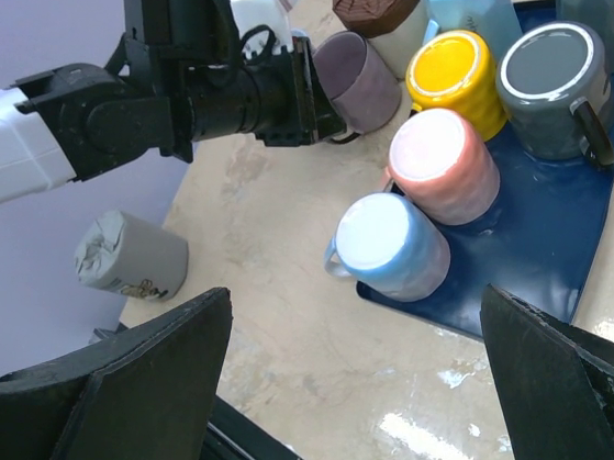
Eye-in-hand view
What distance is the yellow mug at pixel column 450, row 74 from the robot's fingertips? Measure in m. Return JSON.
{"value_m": 0.315}
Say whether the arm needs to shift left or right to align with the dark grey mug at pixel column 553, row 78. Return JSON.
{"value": "right"}
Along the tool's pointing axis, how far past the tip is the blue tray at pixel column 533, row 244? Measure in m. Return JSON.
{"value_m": 0.170}
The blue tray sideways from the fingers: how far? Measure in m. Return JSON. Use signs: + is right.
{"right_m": 0.161}
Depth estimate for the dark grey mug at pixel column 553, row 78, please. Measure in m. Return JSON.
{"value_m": 0.338}
